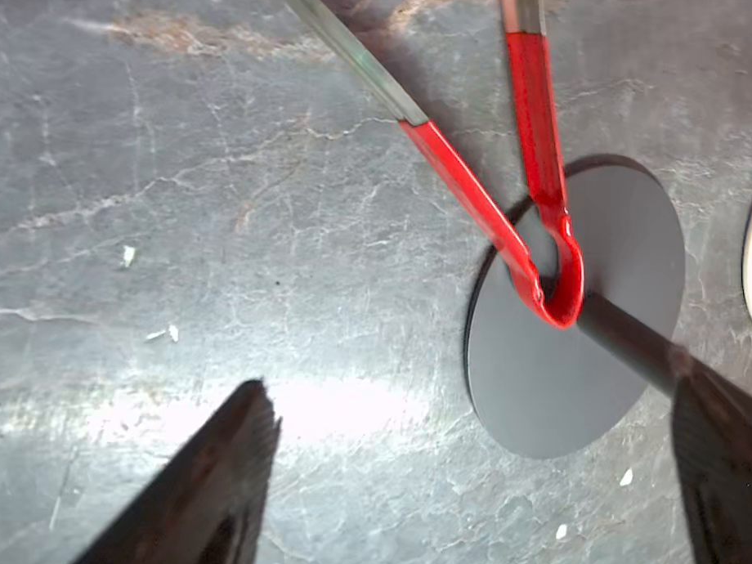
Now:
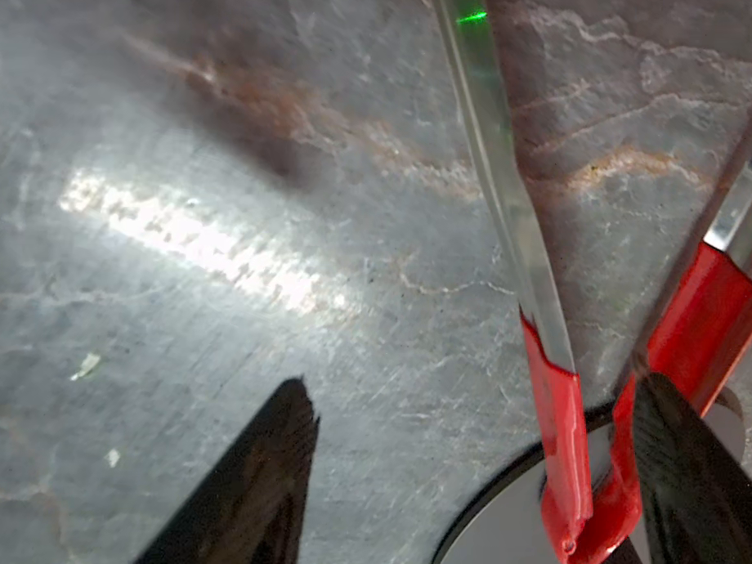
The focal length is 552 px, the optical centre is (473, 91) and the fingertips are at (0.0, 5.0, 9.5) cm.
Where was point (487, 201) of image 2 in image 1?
[337, 55]
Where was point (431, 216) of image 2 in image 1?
[307, 79]
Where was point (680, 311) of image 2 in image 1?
[517, 84]
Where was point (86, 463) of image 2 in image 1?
[156, 342]
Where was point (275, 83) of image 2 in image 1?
[164, 20]
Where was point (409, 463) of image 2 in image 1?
[396, 289]
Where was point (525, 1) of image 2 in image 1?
out of view
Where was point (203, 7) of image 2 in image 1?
out of view
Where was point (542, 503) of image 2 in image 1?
[514, 284]
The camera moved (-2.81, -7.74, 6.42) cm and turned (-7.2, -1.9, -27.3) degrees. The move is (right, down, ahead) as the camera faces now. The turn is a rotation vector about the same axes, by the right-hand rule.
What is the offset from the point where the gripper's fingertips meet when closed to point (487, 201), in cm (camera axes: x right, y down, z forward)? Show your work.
In image 1: (337, 55)
Lens distortion: small
With the camera's turn undone = (337, 55) rotated by (7.2, 1.9, 27.3) degrees = (401, -68)
Disparity in y = -68 - 201 = -269 px
Pixels from centre = -68 - 91 = -159 px
Depth = (focal length × move down - pixels from centre × move ahead) / disparity = (552 × (-7.74) - (-159) × 6.42) / (-269) = (-4272.48 - (-1020.78)) / (-269) = -3251.7 / (-269) = 12.1 cm
Right of the camera ≈ 0.3 cm
Down from the camera ≈ 2.2 cm
From the fingertips = (right, down, depth) - fingertips = (0.3, 2.2, 12.1) - (0.0, 5.0, 9.5) = (0.3, -2.8, 2.6) cm
Is that point where the fingertips would close? no
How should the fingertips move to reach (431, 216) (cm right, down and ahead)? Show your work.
In image 1: (307, 79)
Lens distortion: small
With the camera's turn undone = (307, 79) rotated by (7.2, 1.9, 27.3) degrees = (364, -60)
Disparity in y = -60 - 216 = -276 px
Pixels from centre = -60 - 91 = -151 px
Depth = (focal length × move down - pixels from centre × move ahead) / disparity = (552 × (-7.74) - (-151) × 6.42) / (-276) = (-4272.48 - (-969.42)) / (-276) = -3303.06 / (-276) = 12.0 cm
Right of the camera ≈ -0.9 cm
Down from the camera ≈ 2.5 cm
From the fingertips = (right, down, depth) - fingertips = (-0.9, 2.5, 12.0) - (0.0, 5.0, 9.5) = (-0.9, -2.5, 2.5) cm
Is that point where the fingertips would close? no
